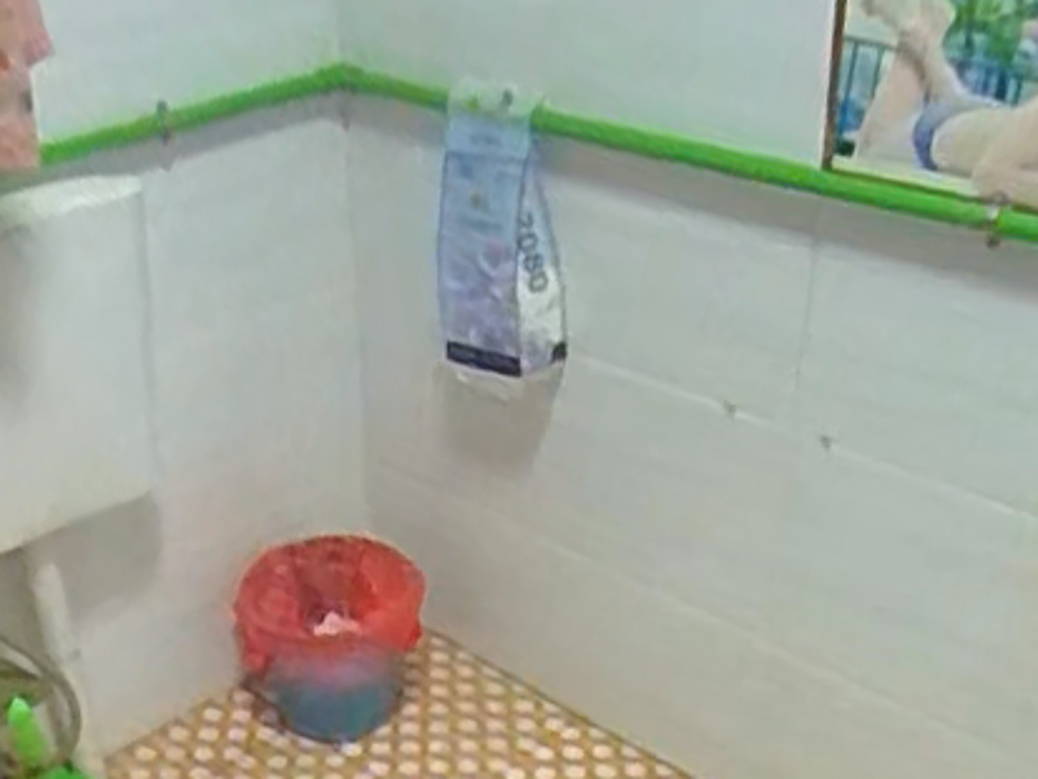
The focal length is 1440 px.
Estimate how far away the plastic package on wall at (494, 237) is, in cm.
185.4
